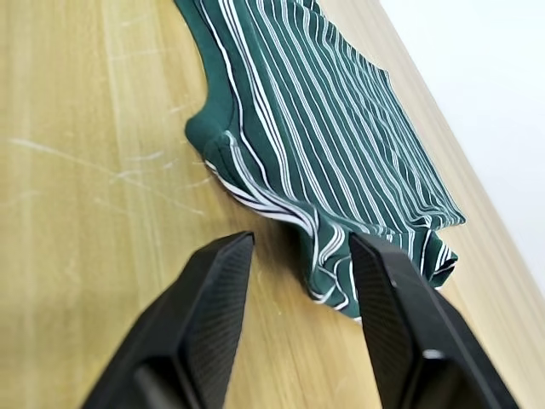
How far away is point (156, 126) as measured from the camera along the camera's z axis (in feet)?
0.435

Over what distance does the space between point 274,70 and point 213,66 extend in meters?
0.057

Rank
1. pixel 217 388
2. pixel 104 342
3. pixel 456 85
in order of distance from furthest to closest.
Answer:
1. pixel 456 85
2. pixel 104 342
3. pixel 217 388

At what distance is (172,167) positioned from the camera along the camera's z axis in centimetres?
12.9

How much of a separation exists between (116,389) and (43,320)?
0.069 metres

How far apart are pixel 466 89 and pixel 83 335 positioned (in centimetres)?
78.5

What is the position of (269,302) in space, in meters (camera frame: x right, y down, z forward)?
(-0.003, 0.043, 0.135)

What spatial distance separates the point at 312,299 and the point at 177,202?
0.089 metres

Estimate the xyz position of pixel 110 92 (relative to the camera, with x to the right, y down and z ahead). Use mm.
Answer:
(-81, -61, 126)

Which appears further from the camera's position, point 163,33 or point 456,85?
point 456,85

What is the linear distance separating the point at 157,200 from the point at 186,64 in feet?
0.326

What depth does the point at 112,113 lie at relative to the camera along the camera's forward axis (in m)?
0.122

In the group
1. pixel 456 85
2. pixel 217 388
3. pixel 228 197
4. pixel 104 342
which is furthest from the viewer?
pixel 456 85

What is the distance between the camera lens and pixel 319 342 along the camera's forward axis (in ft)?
0.476

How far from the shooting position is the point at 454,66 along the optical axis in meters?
0.593

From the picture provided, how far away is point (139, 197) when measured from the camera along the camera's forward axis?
115 millimetres

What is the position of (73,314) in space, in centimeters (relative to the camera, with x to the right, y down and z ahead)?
(-7.4, 3.5, 9.4)

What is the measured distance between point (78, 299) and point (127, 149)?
67 millimetres

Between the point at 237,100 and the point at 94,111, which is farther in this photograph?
the point at 237,100

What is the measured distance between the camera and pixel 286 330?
0.443ft

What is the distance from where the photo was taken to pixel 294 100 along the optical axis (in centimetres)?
21.4

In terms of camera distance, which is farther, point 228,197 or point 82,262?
point 228,197

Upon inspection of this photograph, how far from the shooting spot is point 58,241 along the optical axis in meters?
0.098
